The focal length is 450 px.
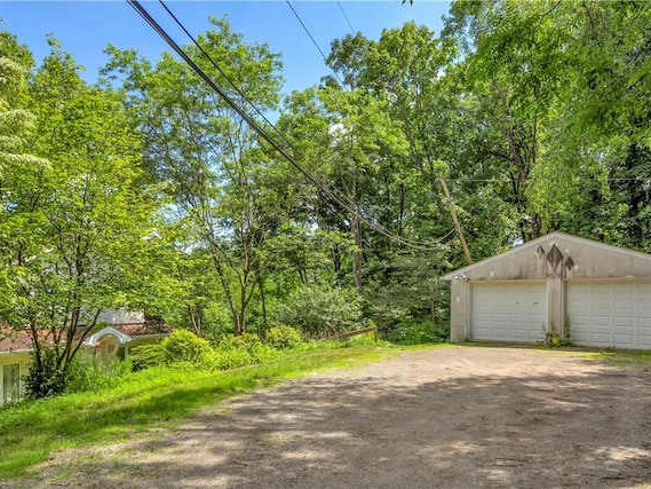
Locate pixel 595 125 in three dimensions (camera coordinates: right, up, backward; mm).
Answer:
(2923, 1288, -4902)

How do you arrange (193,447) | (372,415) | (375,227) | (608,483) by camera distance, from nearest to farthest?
(608,483), (193,447), (372,415), (375,227)

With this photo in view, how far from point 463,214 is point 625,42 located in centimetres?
1505

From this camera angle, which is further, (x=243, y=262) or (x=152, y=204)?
(x=243, y=262)

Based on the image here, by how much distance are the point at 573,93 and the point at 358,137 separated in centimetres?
1225

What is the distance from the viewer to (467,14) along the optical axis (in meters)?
18.4

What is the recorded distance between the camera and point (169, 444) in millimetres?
4069

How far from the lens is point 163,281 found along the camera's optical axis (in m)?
8.25

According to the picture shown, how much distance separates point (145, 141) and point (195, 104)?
2.50 m

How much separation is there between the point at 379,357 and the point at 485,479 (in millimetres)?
6644

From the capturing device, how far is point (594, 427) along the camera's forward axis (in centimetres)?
460

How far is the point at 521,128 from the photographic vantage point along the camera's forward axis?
63.5ft

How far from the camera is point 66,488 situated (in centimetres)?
309

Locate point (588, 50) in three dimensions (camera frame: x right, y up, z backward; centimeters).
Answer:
(274, 201, -471)

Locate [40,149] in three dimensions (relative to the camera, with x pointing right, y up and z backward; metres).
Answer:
(-4.61, 1.54, -7.29)

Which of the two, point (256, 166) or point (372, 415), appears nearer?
point (372, 415)

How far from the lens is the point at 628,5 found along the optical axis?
4.45 meters

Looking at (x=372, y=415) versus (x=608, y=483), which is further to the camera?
(x=372, y=415)

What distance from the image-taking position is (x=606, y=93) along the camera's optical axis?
468 centimetres

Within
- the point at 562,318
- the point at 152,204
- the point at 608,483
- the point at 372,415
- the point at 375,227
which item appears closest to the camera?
the point at 608,483

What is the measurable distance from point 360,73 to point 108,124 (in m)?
15.3

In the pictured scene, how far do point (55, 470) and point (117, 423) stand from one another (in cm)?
130

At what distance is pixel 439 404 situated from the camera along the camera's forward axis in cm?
563
